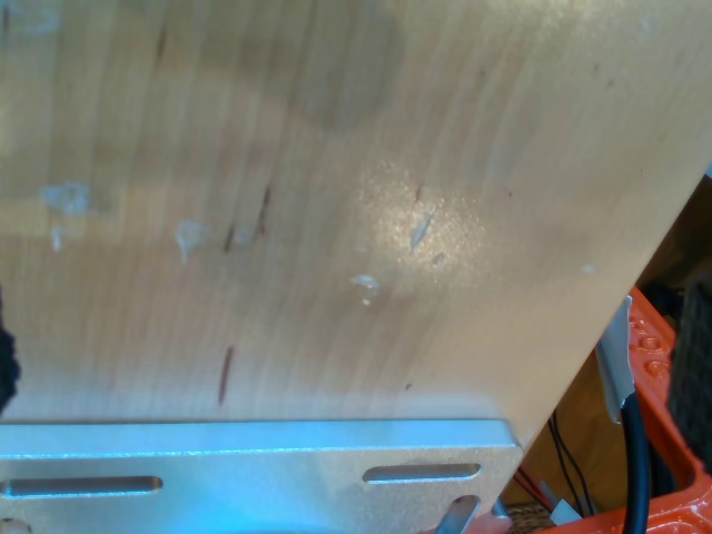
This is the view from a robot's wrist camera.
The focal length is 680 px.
1. Which sits closer to the camera, the surface at column 332, row 416 or the surface at column 324, row 19, in this frame?
a) the surface at column 324, row 19
b) the surface at column 332, row 416
a
2. Which sits closer to the camera, the surface at column 387, row 194 or the surface at column 567, row 251, in this frame?
a) the surface at column 387, row 194
b) the surface at column 567, row 251
a
3. Which sits closer to the camera, the surface at column 524, row 246 or the surface at column 359, row 88, in this frame?
a) the surface at column 524, row 246
b) the surface at column 359, row 88
b
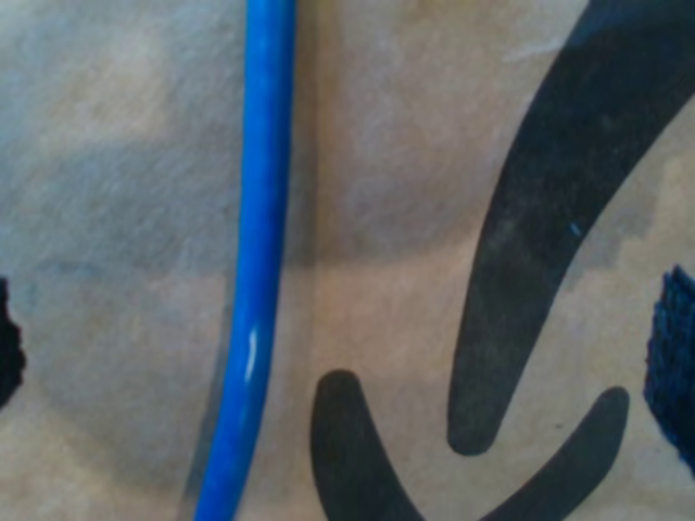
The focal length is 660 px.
4. Which sits closer to the camera, the surface at column 560, row 365 or the surface at column 190, row 41, in this frame?
a) the surface at column 560, row 365
b) the surface at column 190, row 41
b
5. Which sits closer to the camera, the surface at column 475, row 263 or the surface at column 162, row 17, in this frame?
a) the surface at column 162, row 17
b) the surface at column 475, row 263
a
